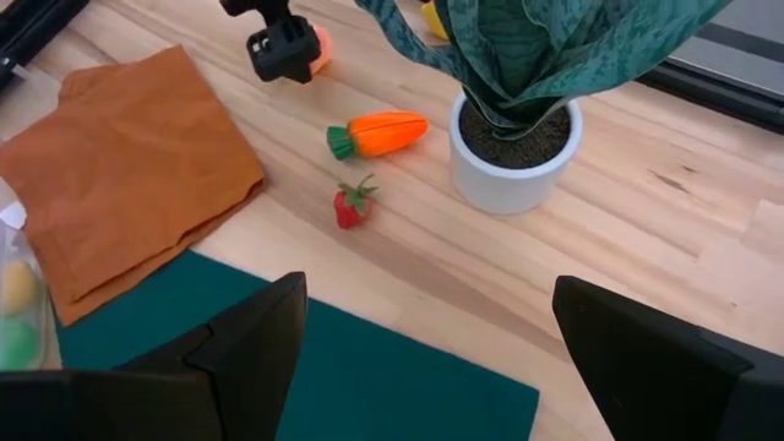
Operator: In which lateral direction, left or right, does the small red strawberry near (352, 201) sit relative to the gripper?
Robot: left
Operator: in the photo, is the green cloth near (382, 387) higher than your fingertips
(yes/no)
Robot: no
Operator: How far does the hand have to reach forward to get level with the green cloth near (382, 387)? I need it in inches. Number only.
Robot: 5.9
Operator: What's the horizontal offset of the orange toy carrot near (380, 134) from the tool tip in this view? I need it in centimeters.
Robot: 1.9 left
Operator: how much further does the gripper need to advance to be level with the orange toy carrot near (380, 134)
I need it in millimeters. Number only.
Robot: 268
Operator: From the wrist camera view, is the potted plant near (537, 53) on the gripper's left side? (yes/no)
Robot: no
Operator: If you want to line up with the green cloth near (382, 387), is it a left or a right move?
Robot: left
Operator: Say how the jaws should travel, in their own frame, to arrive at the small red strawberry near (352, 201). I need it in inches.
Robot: 1.7 left, then 1.8 down, then 9.1 forward
